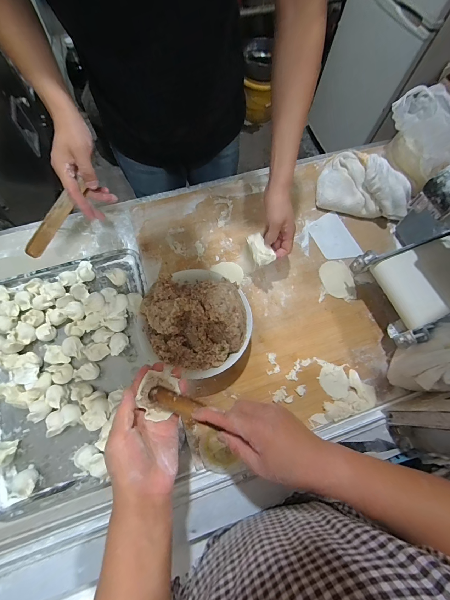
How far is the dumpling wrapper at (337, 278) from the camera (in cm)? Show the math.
Edges: (337, 260), (337, 298)
Actual span ≈ 8.1 cm
Span in pixels = 298 - 260 = 38 px
Focal length ≈ 270 px
Distance from the camera = focal length * actual span / span in pixels = 270 * 8.1 / 38 = 57.6 cm
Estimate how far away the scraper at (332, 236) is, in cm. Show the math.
Edges: (324, 214), (353, 258)
Actual span ≈ 12.0 cm
Span in pixels = sqrt((353 - 324)^2 + (258 - 214)^2) = 53 px
Distance from the camera = focal length * actual span / span in pixels = 270 * 12.0 / 53 = 61.1 cm
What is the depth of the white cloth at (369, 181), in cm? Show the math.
Edges: (316, 187), (411, 187)
Actual span ≈ 21.6 cm
Span in pixels = 411 - 316 = 95 px
Distance from the camera = focal length * actual span / span in pixels = 270 * 21.6 / 95 = 61.4 cm
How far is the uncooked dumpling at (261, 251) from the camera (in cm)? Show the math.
Edges: (249, 235), (269, 264)
Actual span ≈ 6.7 cm
Span in pixels = sqrt((269 - 249)^2 + (264 - 235)^2) = 35 px
Distance from the camera = focal length * actual span / span in pixels = 270 * 6.7 / 35 = 51.7 cm
